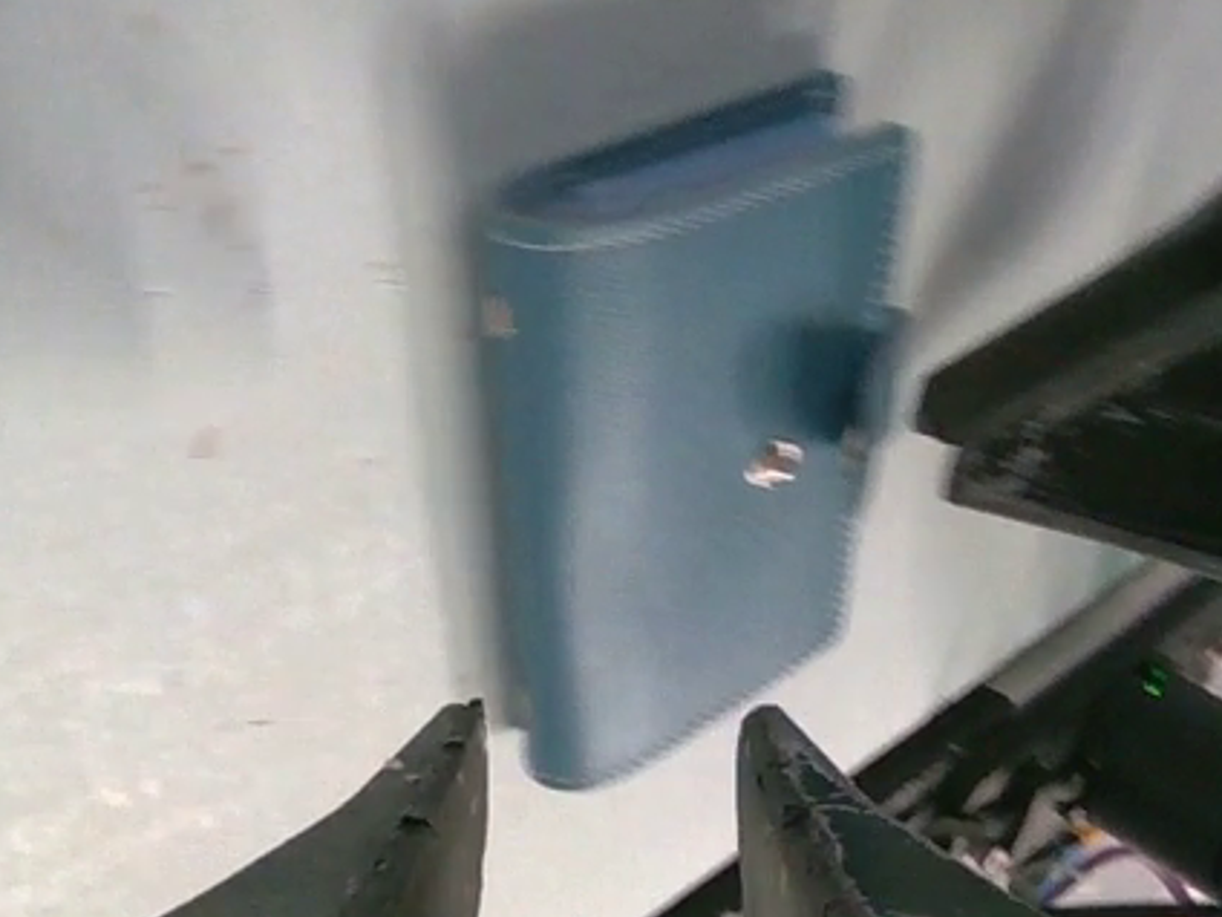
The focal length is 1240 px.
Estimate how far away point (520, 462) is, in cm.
18.2
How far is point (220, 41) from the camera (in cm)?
13.4
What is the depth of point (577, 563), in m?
0.194
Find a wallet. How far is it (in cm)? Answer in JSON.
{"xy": [690, 321], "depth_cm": 18.1}
